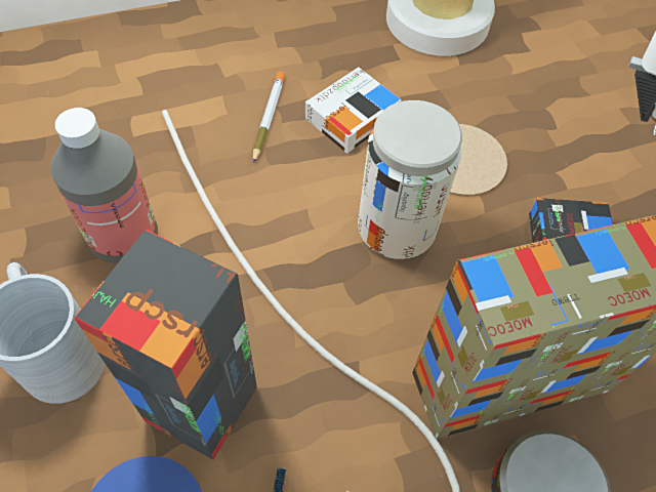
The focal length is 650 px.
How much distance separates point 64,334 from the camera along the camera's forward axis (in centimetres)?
48.1

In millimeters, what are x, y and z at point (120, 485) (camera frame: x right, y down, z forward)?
(-163, 188, 514)

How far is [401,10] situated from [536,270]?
47.6 centimetres

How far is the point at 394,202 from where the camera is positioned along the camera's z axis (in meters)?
0.556

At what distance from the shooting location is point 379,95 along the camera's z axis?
713 millimetres

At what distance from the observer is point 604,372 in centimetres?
50.7

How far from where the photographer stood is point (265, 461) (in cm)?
53.2

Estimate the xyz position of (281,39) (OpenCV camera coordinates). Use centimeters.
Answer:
(-5.7, -25.1, 79.5)

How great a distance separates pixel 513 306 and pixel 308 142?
375 mm

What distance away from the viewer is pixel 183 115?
28.56 inches

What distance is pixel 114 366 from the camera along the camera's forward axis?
0.427 m

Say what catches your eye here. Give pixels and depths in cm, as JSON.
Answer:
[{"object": "jar", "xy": [408, 177], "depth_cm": 52.9}, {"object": "bottle", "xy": [100, 186], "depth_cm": 52.9}, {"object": "box", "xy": [174, 340], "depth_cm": 36.8}]

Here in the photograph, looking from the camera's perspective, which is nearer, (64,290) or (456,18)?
(64,290)

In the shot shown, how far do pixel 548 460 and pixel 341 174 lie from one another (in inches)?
13.43

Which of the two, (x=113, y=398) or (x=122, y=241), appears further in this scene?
(x=122, y=241)

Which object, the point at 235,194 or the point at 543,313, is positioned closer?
the point at 543,313

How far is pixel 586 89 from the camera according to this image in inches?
30.23

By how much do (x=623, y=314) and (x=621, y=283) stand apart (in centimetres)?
2.1
